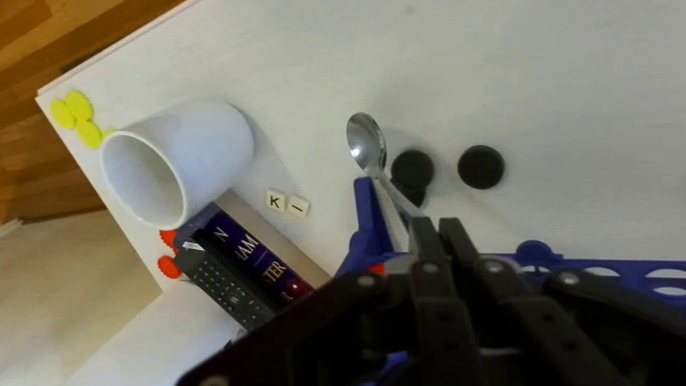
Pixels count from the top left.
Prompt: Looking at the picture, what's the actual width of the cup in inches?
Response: 2.9 inches

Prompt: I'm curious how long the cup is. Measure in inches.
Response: 4.5 inches

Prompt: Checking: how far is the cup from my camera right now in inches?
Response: 12.2 inches

